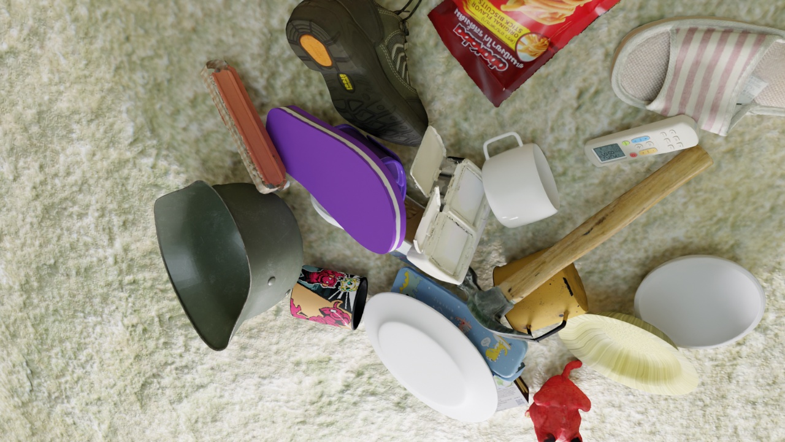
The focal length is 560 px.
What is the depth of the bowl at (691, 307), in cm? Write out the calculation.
Endpoints: (634, 302), (765, 302)
True span ≈ 17.1 cm
Span in pixels = 765 − 634 = 131 px
Depth = focal length × true span ÷ span in pixels = 560 × 17.1 ÷ 131 = 73.1 cm
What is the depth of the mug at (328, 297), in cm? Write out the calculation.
Endpoints: (292, 289), (365, 305)
True span ≈ 11.6 cm
Span in pixels = √((365 − 292)² + (305 − 289)²) = 75 px
Depth = focal length × true span ÷ span in pixels = 560 × 11.6 ÷ 75 = 86.6 cm
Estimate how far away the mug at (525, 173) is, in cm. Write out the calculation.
Endpoints: (501, 134), (531, 223)
True span ≈ 11.5 cm
Span in pixels = √((531 − 501)² + (223 − 134)²) = 94 px
Depth = focal length × true span ÷ span in pixels = 560 × 11.5 ÷ 94 = 68.5 cm
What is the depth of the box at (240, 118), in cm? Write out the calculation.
Endpoints: (211, 60), (277, 190)
True span ≈ 19.0 cm
Span in pixels = √((277 − 211)² + (190 − 60)²) = 146 px
Depth = focal length × true span ÷ span in pixels = 560 × 19.0 ÷ 146 = 72.9 cm
